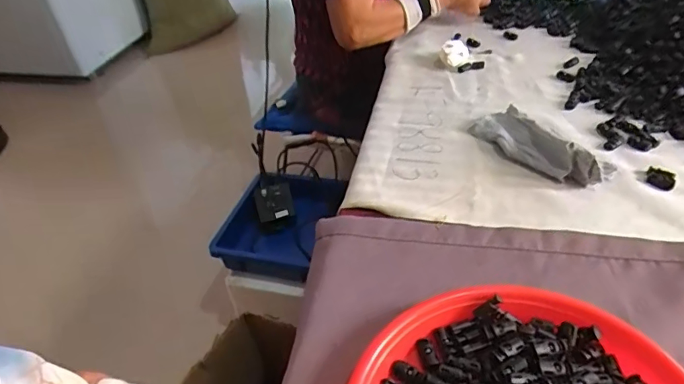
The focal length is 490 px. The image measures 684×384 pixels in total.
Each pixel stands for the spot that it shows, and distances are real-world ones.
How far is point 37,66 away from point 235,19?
86.0 cm

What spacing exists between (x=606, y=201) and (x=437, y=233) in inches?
7.73

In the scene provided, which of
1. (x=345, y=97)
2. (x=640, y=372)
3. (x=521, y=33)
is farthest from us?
(x=345, y=97)

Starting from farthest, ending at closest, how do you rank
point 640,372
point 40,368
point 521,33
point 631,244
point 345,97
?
point 345,97, point 521,33, point 631,244, point 640,372, point 40,368

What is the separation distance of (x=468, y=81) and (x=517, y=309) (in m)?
0.45

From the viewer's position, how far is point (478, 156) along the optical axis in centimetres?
62.8

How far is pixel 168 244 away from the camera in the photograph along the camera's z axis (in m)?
1.67

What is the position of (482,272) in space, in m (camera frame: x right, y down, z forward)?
(0.140, 0.080, 0.486)

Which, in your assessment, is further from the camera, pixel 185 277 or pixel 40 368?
pixel 185 277

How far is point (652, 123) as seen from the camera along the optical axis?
0.63 m

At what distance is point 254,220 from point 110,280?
95.4cm

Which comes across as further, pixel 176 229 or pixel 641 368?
pixel 176 229

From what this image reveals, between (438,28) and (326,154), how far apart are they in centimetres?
36.1

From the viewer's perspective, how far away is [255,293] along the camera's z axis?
37.51 inches

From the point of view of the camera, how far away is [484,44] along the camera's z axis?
0.89 metres

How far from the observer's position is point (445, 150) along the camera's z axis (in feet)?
2.13

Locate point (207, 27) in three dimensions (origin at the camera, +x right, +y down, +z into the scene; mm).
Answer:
(-632, -774, 2308)

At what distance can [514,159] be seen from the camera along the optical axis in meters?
0.60

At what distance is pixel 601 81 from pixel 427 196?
35.2 centimetres

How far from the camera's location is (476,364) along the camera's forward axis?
39.1cm

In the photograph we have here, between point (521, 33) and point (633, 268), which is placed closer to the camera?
point (633, 268)

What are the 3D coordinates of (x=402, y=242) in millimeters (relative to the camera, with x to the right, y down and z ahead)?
(64, 54, 518)

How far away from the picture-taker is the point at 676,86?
659 mm
